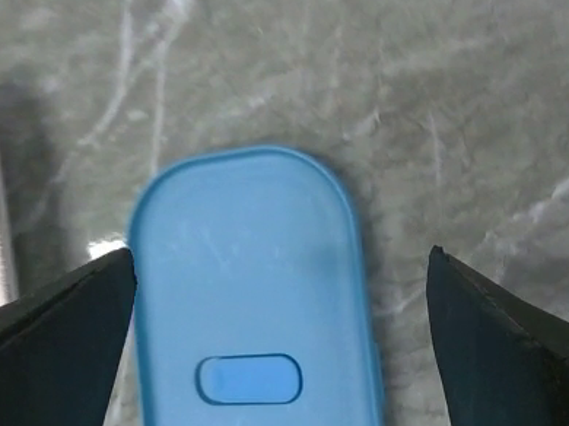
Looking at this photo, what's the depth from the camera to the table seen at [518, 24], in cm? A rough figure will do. 21
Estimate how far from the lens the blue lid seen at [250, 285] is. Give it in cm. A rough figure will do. 24
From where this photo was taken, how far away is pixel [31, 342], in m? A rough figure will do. 0.09
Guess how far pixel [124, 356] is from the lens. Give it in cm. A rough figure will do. 26
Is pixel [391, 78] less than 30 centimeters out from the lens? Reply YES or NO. YES.
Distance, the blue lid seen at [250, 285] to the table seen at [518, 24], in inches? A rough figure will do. 6
